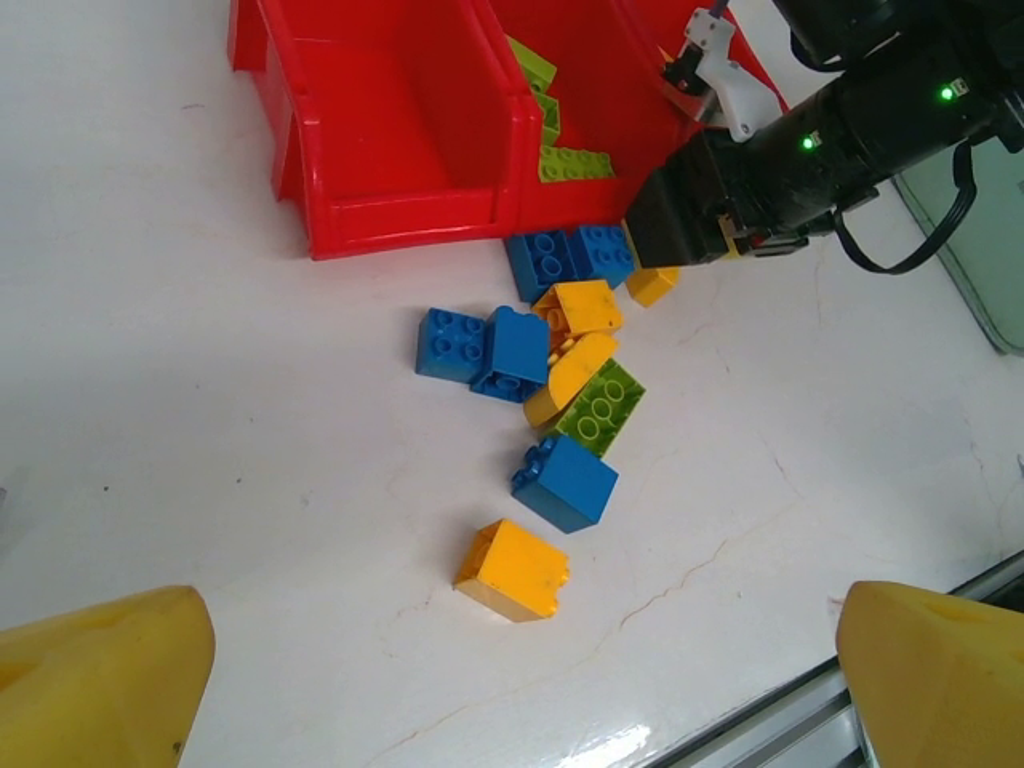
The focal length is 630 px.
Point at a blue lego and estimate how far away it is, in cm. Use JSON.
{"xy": [450, 352], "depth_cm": 32.3}
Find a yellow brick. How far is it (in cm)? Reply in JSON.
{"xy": [514, 572], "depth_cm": 28.5}
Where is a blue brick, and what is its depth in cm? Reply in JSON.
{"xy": [564, 484], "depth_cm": 31.3}
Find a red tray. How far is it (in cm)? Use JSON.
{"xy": [407, 120], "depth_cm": 39.6}
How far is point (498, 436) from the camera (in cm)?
34.3
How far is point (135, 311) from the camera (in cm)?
28.8
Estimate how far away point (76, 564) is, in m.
0.24
